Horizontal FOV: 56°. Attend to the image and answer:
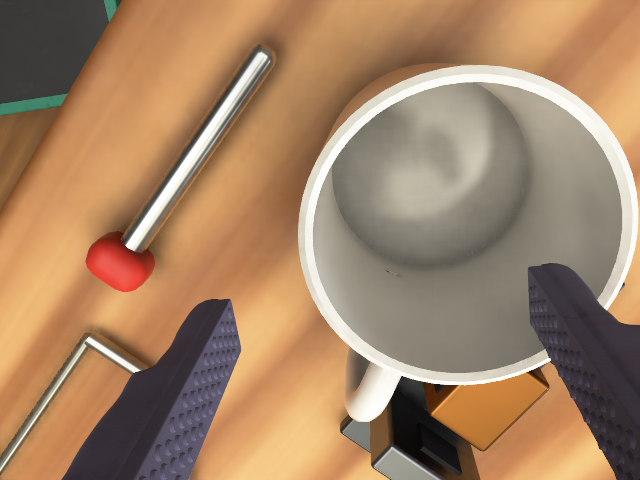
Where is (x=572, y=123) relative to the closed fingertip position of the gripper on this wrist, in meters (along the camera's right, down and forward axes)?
(0.051, -0.050, -0.008)

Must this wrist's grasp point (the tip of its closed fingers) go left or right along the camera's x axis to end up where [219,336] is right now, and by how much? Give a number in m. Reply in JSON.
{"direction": "left", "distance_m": 0.042}

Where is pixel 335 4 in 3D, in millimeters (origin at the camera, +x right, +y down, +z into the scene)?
(6, -90, 228)

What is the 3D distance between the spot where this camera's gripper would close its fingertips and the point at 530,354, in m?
0.05

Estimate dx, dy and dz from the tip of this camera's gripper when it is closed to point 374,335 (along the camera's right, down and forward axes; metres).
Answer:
(0.000, 0.009, 0.014)

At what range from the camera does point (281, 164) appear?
24.9cm

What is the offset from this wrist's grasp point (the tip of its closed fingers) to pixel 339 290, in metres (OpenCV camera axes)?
(-0.010, -0.004, 0.018)

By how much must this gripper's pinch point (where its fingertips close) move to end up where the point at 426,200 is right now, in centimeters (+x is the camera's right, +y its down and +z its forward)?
(2.7, -3.6, 7.7)

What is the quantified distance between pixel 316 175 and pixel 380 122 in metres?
0.09

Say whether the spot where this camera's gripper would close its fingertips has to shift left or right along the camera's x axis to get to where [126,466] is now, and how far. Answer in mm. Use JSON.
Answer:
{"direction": "left", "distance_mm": 50}

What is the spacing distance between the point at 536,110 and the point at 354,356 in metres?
0.11

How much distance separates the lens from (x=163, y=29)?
23.5 centimetres

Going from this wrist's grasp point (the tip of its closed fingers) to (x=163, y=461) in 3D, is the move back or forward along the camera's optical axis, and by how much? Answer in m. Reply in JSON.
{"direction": "back", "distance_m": 0.055}

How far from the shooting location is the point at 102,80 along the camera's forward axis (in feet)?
0.80

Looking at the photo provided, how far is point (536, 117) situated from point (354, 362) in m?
0.11

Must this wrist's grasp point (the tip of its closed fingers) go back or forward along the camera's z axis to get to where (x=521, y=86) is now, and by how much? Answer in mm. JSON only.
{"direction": "back", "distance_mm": 19}

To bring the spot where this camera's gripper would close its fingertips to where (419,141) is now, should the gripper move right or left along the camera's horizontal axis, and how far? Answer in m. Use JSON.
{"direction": "right", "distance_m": 0.023}

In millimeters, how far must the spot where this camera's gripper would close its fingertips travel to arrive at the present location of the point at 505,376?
42

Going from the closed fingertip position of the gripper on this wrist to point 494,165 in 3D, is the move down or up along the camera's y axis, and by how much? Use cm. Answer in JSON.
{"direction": "up", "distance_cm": 4.9}

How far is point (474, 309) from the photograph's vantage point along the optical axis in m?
0.21
